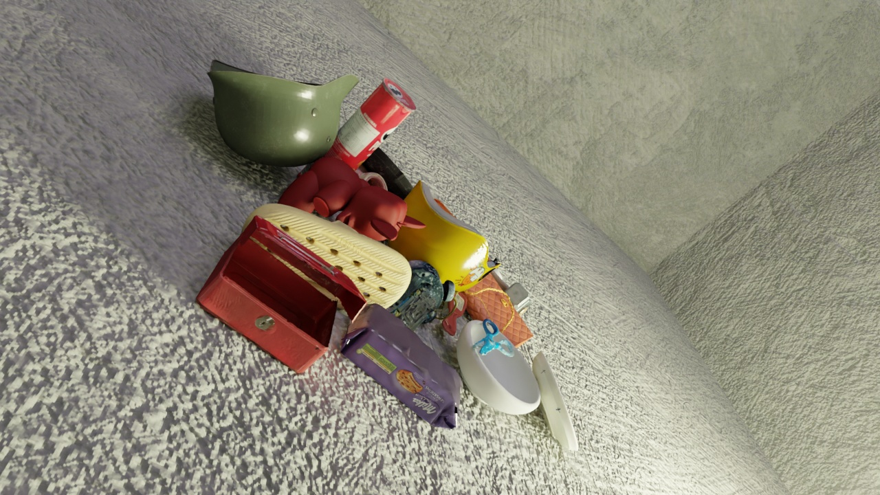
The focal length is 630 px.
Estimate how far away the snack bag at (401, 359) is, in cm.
88.1
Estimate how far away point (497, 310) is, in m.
1.220
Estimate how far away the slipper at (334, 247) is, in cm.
88.8
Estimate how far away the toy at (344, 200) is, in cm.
99.3
